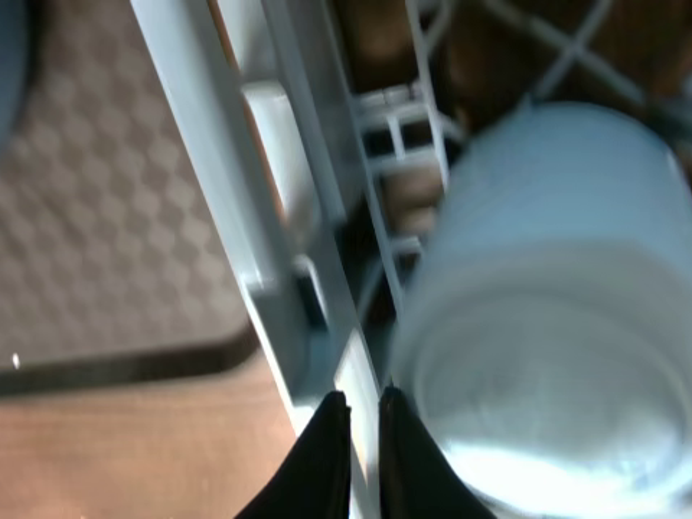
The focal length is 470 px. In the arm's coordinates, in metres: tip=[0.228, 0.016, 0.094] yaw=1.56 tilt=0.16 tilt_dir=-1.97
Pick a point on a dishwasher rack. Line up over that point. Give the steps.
Dishwasher rack: pixel (312, 283)
Going straight down, the gripper lands at: (392, 263)
Offset right in the picture ~ -0.015 m
Offset up in the picture ~ 0.018 m (measured parallel to the ground, though from here the point appears below the landing spot)
Picture right, in the arm's axes = (cos(yaw), sin(yaw)) = (cos(1.56), sin(1.56)) = (0.011, 1.000)
Picture up, in the arm's axes = (-sin(yaw), cos(yaw)) = (-1.000, 0.011)
Move = offset right * picture right + offset up * picture up = -0.015 * (0.011, 1.000) + 0.018 * (-1.000, 0.011) = (-0.018, -0.015) m
Goal = tip + move = (0.228, 0.016) + (-0.018, -0.015) = (0.210, 0.001) m
Distance to move = sqrt((-0.018)**2 + (-0.015)**2) = 0.023 m
Lined up before moving (within 0.02 m)? 0.023 >= 0.02, so no
